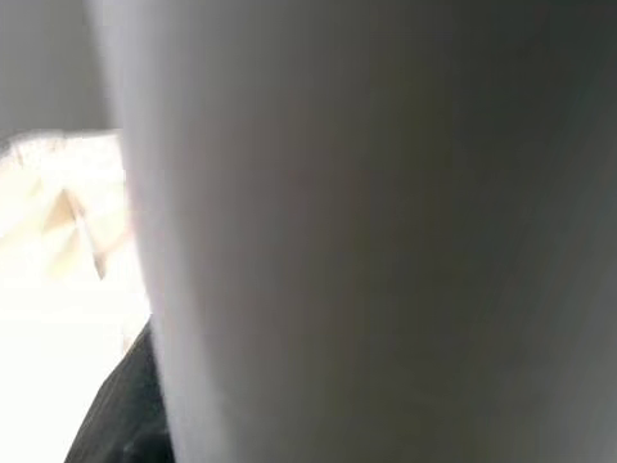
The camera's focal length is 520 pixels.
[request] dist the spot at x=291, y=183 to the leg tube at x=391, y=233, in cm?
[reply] 1.0
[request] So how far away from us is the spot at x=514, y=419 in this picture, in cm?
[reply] 5.9
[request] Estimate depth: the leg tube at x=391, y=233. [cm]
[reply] 4.5
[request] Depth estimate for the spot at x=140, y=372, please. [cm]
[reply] 6.2
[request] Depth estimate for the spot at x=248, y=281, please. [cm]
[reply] 5.1
